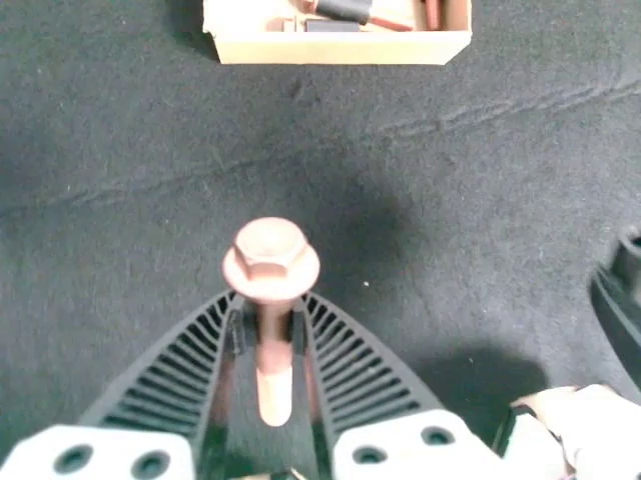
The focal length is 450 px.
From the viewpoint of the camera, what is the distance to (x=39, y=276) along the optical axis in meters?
0.279

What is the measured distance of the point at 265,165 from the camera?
0.294 metres

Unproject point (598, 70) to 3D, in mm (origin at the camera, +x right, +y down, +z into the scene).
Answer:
(197, -111, 311)

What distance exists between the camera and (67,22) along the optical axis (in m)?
0.286

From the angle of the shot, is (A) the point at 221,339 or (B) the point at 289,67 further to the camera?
(B) the point at 289,67

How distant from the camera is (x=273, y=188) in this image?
0.966 ft

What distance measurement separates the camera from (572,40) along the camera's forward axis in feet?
1.018

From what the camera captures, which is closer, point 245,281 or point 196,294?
point 245,281

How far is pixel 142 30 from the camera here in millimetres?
290

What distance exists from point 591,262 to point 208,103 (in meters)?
0.276

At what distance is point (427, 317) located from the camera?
0.302m

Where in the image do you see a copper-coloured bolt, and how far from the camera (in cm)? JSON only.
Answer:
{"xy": [270, 264], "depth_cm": 10.1}

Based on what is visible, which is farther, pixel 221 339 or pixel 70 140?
pixel 70 140

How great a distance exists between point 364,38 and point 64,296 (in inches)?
9.49

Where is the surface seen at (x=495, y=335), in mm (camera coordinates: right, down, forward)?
(123, 69, 304)

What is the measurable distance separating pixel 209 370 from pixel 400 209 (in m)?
0.225

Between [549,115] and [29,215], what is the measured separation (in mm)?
341

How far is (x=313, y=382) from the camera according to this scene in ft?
0.308
